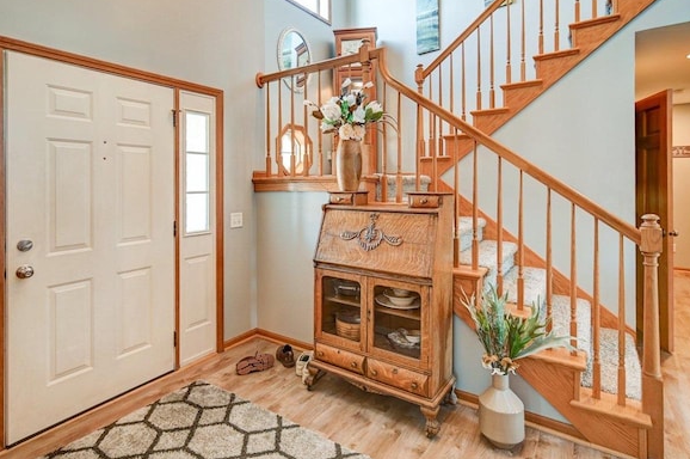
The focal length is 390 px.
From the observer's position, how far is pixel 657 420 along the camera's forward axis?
178cm

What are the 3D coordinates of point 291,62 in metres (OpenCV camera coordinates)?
(-0.57, -1.78, 4.17)

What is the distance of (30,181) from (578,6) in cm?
377

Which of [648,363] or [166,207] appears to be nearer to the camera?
[648,363]

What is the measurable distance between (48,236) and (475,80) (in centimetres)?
383

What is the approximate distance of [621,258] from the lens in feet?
6.04

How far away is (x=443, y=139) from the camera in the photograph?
3536mm

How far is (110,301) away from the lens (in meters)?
2.36

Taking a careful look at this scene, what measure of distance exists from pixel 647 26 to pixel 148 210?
3.54m

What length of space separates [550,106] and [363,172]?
1530 mm

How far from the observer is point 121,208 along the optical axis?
94.6 inches

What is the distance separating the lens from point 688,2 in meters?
2.49

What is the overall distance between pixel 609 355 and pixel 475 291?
3.13ft

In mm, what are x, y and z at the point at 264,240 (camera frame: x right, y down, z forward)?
(-695, 99, 3310)

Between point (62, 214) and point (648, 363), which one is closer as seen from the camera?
point (648, 363)

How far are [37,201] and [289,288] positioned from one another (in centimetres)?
175

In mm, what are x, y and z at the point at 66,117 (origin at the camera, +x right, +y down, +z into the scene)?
(-1543, -616, 2134)

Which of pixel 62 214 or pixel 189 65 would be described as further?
pixel 189 65

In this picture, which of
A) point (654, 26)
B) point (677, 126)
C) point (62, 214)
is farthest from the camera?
point (677, 126)

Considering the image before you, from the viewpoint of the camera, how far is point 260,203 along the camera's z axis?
332 centimetres

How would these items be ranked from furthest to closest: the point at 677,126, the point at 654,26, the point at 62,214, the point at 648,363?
the point at 677,126
the point at 654,26
the point at 62,214
the point at 648,363

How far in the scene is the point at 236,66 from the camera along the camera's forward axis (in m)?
3.15

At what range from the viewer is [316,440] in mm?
1975
